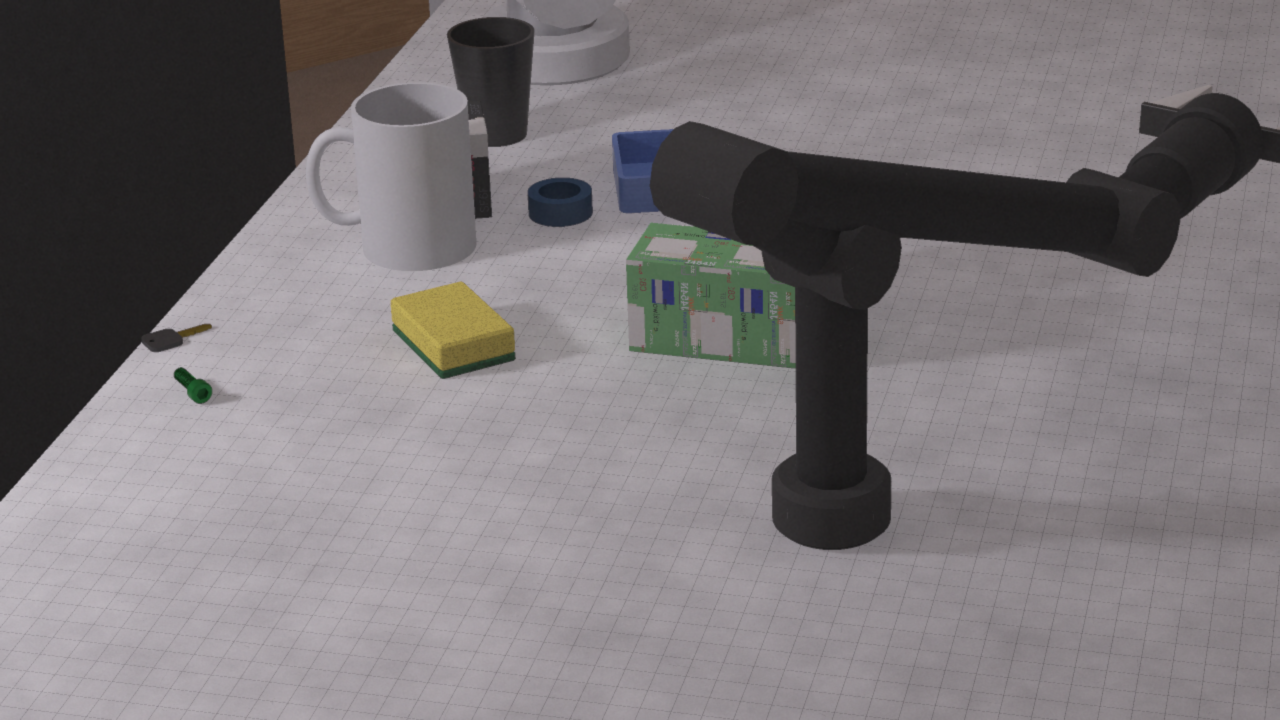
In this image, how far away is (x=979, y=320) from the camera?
1944 millimetres

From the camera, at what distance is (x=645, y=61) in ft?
7.859

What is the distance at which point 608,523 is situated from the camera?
1717 millimetres

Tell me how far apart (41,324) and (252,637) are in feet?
3.010

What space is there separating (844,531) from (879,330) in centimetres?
29.4

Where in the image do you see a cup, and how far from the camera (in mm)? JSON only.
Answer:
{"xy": [495, 72], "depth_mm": 2203}

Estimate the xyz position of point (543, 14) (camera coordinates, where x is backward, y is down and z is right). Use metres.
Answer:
(-2.325, -0.287, -0.080)

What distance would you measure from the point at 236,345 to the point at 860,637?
0.561 meters

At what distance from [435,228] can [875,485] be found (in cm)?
48.6

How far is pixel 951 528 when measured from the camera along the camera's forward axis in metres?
1.699

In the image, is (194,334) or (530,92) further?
(530,92)

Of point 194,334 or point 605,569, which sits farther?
point 194,334

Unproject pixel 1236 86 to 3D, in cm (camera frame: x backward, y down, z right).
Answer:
(-230.5, -22.5, 49.1)

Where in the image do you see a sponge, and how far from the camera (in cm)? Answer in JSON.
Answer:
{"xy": [453, 329], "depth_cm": 190.0}

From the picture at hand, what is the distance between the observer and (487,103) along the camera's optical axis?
2219 millimetres

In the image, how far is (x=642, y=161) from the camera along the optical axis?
86.44 inches

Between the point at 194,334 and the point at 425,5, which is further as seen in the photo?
the point at 425,5

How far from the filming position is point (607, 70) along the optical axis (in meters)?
2.364

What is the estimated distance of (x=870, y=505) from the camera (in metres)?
1.670
